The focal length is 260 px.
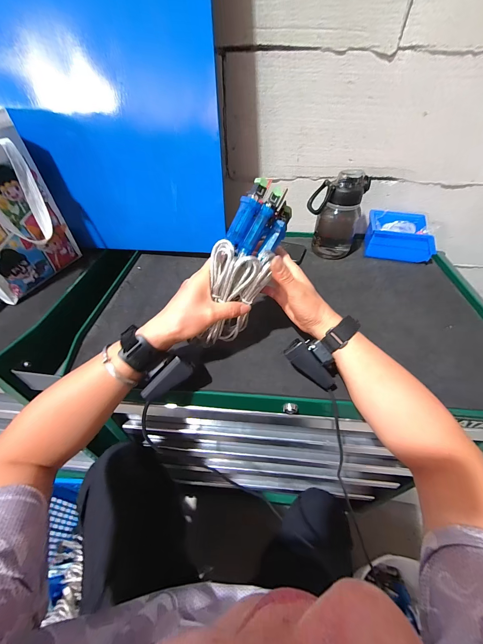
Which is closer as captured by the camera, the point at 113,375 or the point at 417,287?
the point at 113,375

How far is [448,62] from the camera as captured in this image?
0.441 m

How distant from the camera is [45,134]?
0.480 metres

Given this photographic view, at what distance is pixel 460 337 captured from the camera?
41.9 cm

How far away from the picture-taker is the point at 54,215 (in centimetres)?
52.6

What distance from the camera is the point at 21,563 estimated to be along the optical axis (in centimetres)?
20.0

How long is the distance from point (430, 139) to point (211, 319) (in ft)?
1.939

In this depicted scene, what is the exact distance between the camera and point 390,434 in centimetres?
29.7

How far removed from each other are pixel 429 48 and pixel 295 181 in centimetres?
28.5

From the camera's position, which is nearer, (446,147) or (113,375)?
(113,375)

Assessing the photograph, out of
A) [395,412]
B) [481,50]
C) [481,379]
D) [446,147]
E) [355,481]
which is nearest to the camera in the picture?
[395,412]

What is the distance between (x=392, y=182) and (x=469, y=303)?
30.9 centimetres

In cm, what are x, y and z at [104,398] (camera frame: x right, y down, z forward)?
(-15.9, 8.9, 29.8)

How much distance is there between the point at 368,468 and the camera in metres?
0.605

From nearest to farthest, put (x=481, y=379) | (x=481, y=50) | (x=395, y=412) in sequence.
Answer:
(x=395, y=412) → (x=481, y=379) → (x=481, y=50)

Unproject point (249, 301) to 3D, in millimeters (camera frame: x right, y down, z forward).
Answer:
(10, -27, 347)

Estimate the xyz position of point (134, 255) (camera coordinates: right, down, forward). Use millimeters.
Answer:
(-255, -159, 610)

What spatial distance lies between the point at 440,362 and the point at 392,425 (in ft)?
0.544

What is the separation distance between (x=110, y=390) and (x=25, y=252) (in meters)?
0.379

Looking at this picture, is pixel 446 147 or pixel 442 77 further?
pixel 446 147

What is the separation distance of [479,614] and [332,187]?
0.577 metres

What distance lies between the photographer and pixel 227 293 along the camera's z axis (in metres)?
0.333

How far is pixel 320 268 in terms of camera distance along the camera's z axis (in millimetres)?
572
